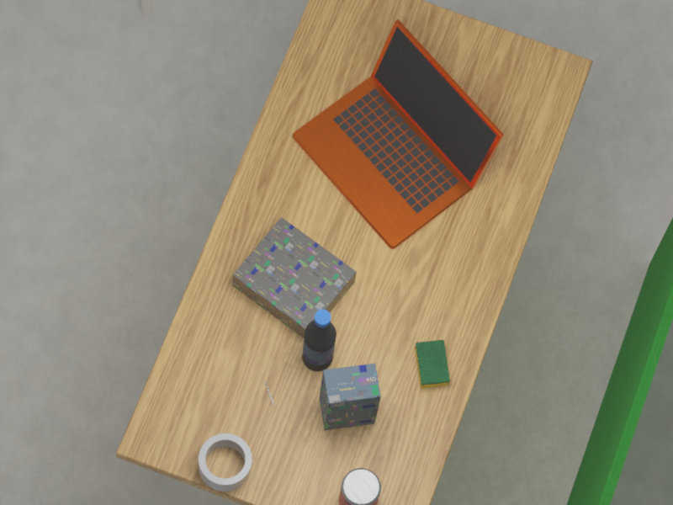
How far is the can seen at (360, 488) away from the box seen at (349, 396)?
Looks like 0.6 ft.

Quick check: how far is the bottle seen at (319, 342) from the spot at (394, 168)?
About 1.5 ft.

how far the spot at (671, 225) from the spot at (3, 274)
approx 5.2 ft

How far away from the viewer does the bottle seen at (319, 342) sit?
About 14.0 ft.

